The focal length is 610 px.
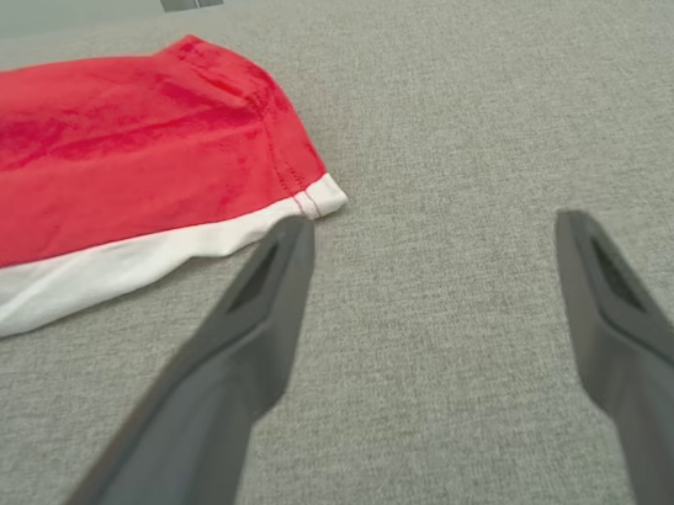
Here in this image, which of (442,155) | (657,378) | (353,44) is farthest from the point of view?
(353,44)

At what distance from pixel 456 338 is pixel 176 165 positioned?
129mm

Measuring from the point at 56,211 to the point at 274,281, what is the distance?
16.4 centimetres

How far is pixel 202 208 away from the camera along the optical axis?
23.4cm

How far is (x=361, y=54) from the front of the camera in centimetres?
32.0

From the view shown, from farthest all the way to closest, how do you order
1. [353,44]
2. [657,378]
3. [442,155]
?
[353,44] > [442,155] > [657,378]

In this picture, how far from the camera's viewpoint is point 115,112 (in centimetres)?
26.1

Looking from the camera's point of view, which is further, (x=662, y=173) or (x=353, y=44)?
(x=353, y=44)

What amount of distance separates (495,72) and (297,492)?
20.9 cm

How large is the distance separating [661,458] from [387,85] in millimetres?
248

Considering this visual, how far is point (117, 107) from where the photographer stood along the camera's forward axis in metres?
0.262

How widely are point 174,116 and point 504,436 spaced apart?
7.22 inches

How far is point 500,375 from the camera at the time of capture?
0.593ft

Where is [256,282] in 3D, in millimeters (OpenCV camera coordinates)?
(-12, 4, 94)

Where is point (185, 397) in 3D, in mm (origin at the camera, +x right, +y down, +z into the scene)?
(-17, 16, 75)

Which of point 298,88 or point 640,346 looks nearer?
point 640,346

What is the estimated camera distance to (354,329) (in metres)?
0.200

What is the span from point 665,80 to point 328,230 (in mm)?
175

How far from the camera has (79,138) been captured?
257 mm

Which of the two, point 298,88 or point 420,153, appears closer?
point 420,153

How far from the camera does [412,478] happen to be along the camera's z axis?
0.168 m

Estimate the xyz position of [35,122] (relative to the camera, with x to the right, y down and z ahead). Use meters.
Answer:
(-0.122, -0.053, 0.257)

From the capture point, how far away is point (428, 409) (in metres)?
0.179
